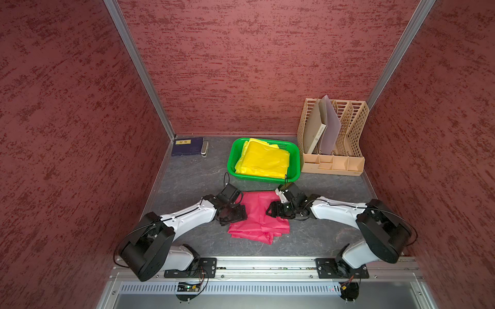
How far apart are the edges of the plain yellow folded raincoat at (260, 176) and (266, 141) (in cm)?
22.1
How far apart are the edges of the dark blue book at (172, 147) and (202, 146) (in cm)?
18.5
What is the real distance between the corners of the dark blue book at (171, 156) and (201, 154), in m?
0.18
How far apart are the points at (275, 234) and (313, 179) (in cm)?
37.6
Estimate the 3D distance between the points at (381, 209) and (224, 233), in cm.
62.5
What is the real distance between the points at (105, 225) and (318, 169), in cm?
98.4
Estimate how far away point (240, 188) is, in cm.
98.8
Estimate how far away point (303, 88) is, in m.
1.00
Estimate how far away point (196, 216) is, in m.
0.54
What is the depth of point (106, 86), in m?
0.71
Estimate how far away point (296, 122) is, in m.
1.19
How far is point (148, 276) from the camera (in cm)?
43.0
